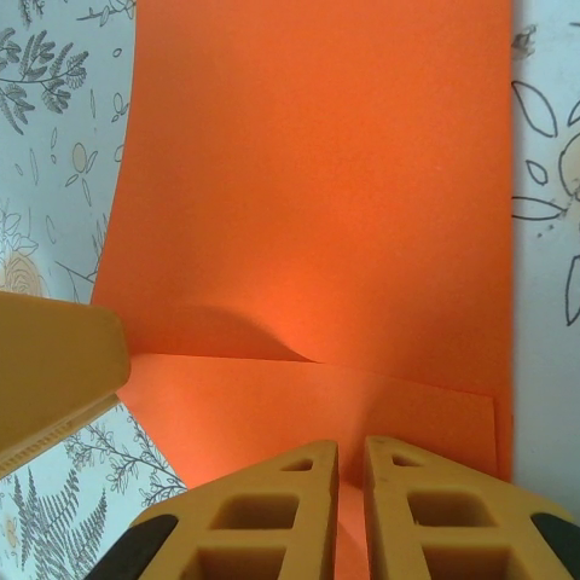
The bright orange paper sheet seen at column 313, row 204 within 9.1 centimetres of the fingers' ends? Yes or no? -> yes
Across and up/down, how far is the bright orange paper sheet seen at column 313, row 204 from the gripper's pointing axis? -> left 0.8 centimetres / up 4.5 centimetres
